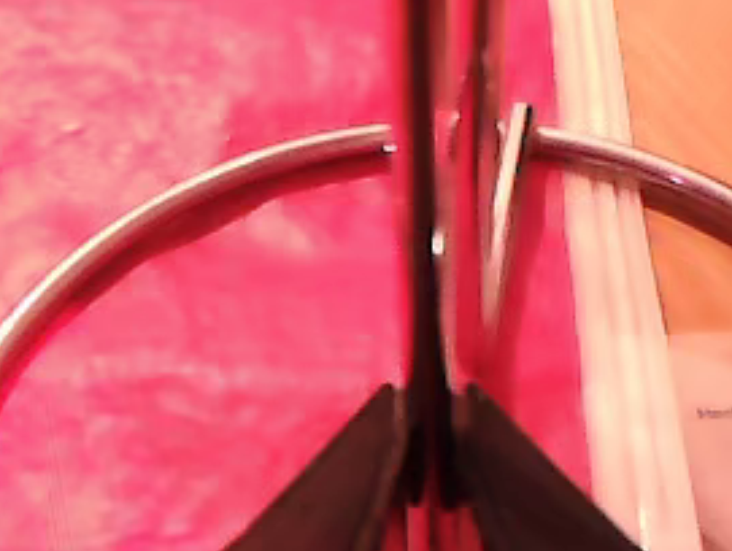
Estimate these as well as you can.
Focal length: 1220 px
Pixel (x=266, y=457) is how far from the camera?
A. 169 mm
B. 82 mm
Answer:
A
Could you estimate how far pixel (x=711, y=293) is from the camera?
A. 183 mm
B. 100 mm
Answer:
A
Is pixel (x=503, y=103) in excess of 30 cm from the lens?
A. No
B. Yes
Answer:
A
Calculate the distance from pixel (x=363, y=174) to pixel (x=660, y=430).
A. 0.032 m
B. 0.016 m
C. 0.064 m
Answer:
C
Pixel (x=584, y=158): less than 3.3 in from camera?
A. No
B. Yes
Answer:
A
